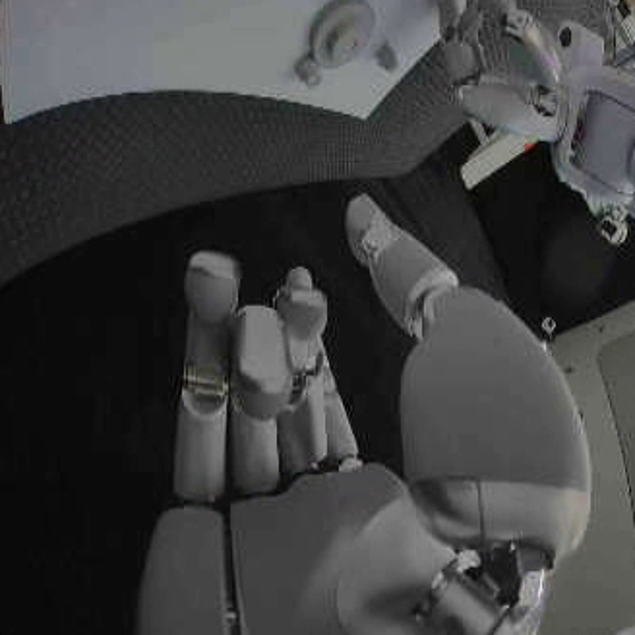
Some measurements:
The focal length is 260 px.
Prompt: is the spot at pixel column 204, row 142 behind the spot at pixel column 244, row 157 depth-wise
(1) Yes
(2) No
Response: 2

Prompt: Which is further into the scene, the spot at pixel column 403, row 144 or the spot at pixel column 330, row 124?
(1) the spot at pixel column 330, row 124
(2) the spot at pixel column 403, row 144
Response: 2

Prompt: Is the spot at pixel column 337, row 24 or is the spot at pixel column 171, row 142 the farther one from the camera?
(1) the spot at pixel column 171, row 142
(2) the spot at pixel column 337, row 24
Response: 1

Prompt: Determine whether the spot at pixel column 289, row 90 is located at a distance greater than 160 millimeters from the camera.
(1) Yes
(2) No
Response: 1

